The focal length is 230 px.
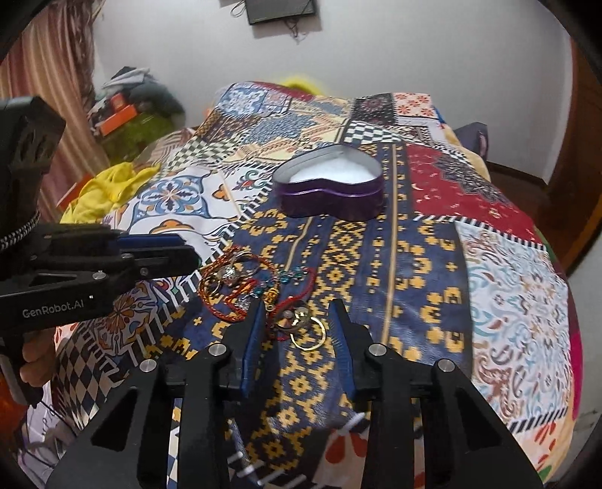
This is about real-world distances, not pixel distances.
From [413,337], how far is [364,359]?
0.162ft

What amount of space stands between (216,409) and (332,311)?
73mm

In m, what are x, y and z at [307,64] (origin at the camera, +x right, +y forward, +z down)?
(0.084, 1.057, -1.096)

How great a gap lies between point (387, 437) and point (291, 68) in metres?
1.555

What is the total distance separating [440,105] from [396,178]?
138.6 cm

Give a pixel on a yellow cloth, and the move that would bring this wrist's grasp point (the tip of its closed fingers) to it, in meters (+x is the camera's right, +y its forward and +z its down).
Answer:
[109,184], offset (-0.536, 0.371, -0.224)

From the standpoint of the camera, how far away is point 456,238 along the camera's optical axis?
14.0 cm

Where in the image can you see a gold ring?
(309, 332)

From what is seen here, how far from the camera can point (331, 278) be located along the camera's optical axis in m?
0.147

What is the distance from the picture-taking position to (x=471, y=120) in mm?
991

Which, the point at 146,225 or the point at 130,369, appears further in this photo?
the point at 146,225

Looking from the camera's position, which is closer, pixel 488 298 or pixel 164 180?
pixel 488 298

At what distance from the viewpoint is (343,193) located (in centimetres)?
17.3

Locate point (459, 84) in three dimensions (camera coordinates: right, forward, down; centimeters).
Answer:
(99.6, 85.2, -99.3)

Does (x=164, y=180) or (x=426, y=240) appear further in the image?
(x=164, y=180)

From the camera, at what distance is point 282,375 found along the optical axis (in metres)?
0.105

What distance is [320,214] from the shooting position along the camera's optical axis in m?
0.200

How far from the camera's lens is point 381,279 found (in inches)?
5.33

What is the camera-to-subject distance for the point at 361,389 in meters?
0.062
